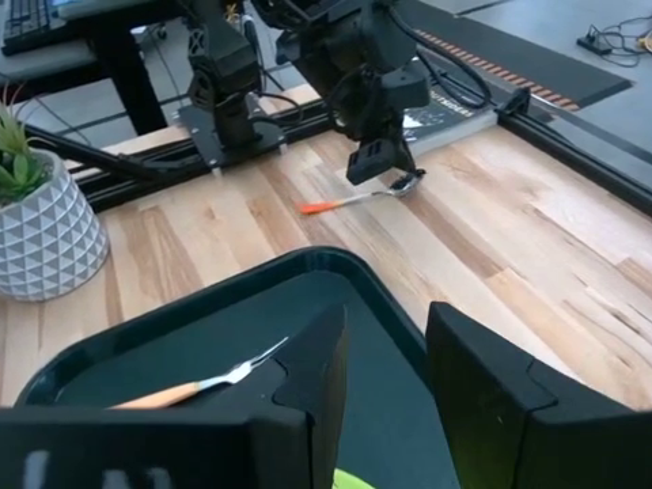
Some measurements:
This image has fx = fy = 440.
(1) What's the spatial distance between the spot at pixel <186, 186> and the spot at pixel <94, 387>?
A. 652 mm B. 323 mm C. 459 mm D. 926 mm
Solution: B.
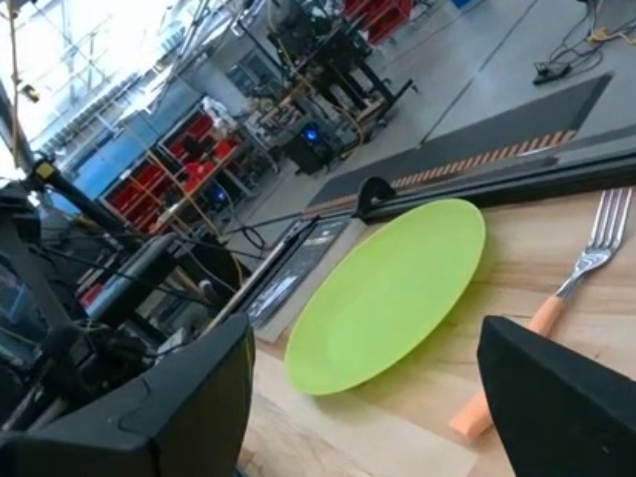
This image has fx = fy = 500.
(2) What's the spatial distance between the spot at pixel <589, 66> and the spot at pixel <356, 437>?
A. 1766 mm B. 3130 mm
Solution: B.
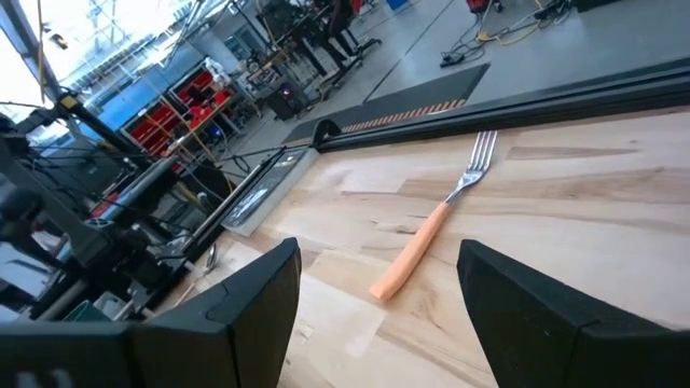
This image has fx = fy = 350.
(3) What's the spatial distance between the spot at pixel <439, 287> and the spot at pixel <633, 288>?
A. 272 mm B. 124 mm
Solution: B.
